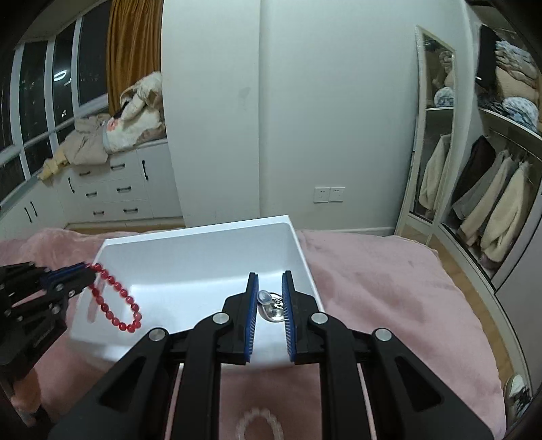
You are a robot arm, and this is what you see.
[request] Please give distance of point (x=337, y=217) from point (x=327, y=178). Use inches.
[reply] About 10.7 inches apart.
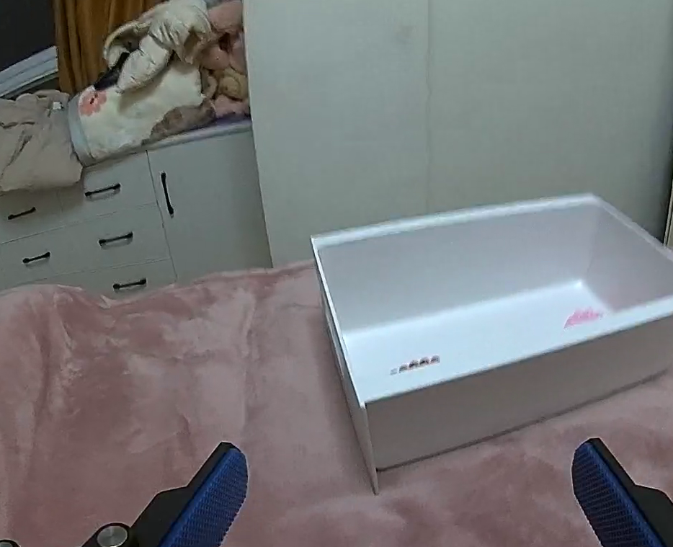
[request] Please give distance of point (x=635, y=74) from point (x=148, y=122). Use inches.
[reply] About 55.2 inches apart.
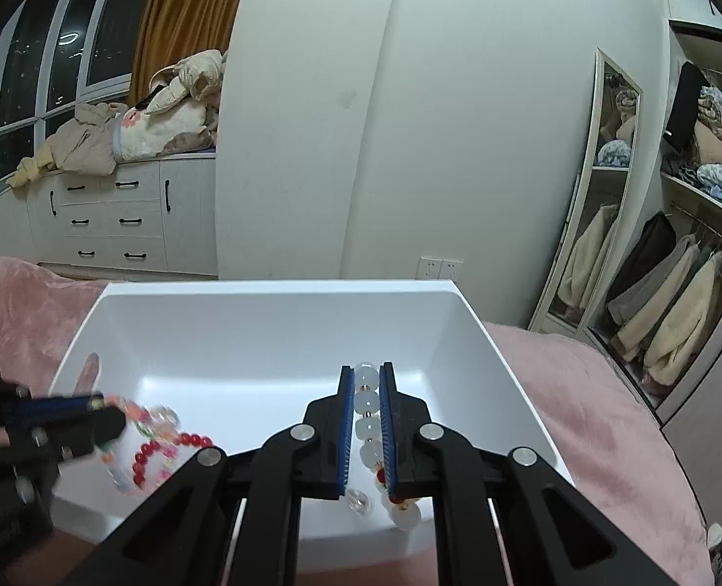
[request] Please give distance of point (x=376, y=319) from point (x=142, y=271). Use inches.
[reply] About 55.7 inches apart.
